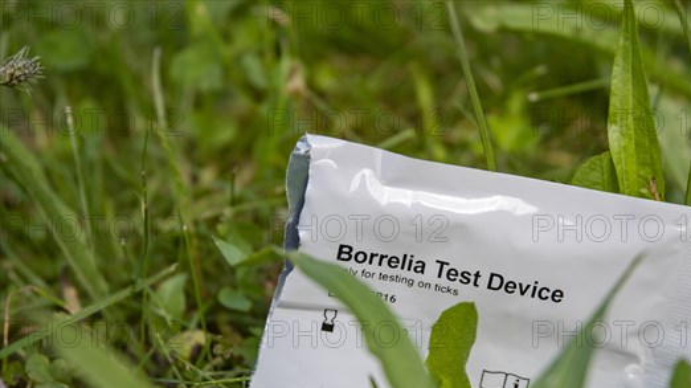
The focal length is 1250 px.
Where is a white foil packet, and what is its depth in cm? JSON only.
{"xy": [491, 270], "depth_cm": 32.9}
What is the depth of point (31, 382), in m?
0.358
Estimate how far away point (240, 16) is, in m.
0.505
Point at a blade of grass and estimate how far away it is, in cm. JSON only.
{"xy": [179, 191], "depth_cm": 40.0}
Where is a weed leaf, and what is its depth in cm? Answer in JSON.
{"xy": [396, 360], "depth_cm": 27.9}
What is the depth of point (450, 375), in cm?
31.3
